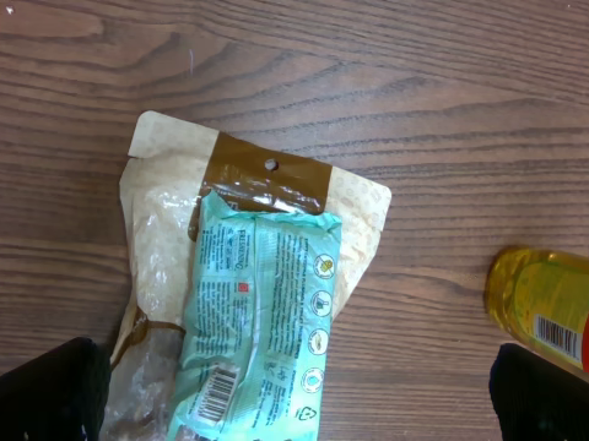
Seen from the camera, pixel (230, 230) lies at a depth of 20 centimeters.
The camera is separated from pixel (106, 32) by 21 centimeters.
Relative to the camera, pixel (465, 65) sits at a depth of 25 centimeters.
